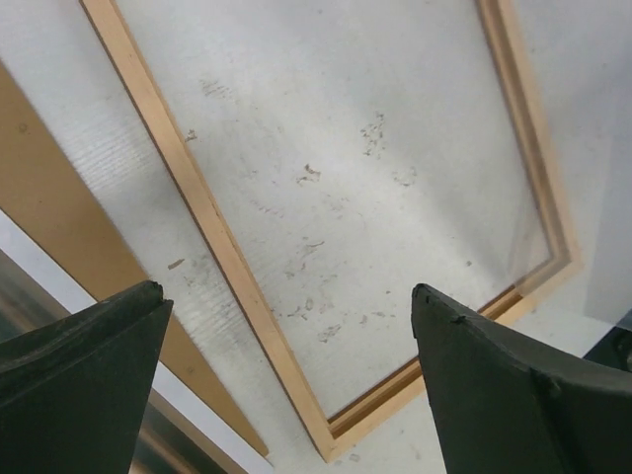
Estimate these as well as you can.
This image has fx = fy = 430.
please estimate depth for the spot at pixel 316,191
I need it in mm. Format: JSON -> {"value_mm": 347}
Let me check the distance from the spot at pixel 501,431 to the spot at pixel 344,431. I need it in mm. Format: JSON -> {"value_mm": 310}
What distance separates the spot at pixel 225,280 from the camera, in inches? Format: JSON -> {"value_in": 12.7}
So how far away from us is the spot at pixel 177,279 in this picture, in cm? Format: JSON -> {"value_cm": 30.8}
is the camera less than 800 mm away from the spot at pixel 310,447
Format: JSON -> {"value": true}
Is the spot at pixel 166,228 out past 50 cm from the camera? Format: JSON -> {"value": false}
